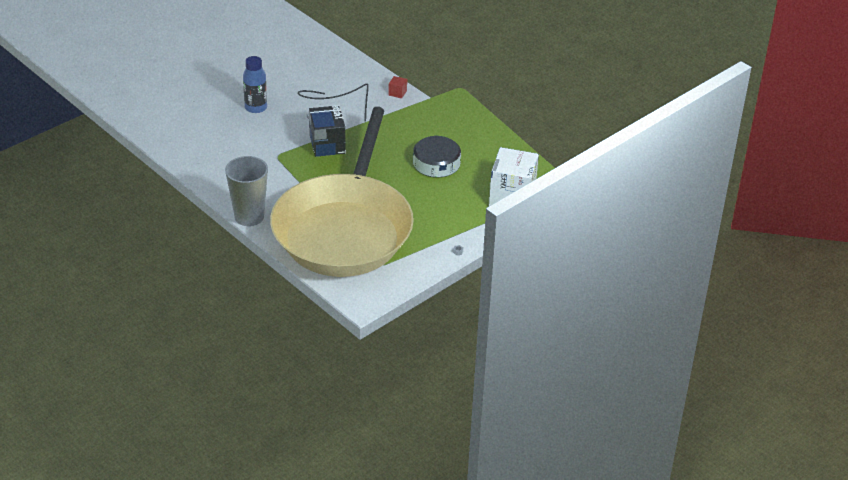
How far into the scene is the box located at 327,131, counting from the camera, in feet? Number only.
9.2
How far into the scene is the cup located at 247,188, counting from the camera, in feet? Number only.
8.6
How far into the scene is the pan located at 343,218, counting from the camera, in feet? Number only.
8.9
